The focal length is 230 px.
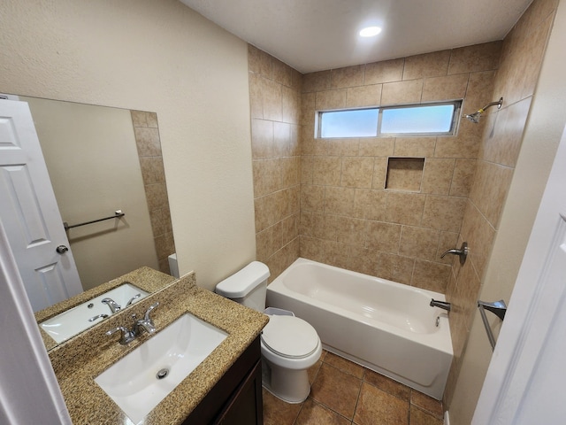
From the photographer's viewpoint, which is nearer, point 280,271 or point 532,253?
point 532,253

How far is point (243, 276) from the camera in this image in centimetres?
175

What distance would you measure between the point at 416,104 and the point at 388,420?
2.35 meters

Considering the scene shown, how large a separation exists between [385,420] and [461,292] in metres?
0.98

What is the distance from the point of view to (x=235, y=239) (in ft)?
5.81

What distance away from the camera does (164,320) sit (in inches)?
46.4

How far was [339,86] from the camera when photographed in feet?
7.04

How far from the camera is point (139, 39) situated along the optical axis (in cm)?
101

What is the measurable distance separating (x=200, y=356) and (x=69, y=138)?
3.52 ft

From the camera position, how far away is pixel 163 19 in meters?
1.08

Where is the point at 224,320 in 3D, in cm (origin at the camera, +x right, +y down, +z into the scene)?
(-29, 54, 116)

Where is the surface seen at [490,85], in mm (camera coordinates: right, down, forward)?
(1482, -907, 1659)

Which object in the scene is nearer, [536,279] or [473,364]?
[536,279]

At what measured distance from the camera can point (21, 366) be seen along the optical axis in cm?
29

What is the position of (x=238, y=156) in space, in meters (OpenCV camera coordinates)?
(-0.32, -0.40, 1.65)

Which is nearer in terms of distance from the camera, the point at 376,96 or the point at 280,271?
the point at 376,96

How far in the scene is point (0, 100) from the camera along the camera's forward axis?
0.71 meters

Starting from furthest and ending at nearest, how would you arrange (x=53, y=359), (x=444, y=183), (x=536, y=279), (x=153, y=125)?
(x=444, y=183) > (x=153, y=125) > (x=53, y=359) > (x=536, y=279)

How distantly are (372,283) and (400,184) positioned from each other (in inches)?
40.8

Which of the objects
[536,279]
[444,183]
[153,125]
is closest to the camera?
[536,279]

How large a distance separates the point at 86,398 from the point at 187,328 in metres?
0.44

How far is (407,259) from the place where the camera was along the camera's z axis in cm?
222

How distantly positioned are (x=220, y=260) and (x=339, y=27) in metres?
1.68
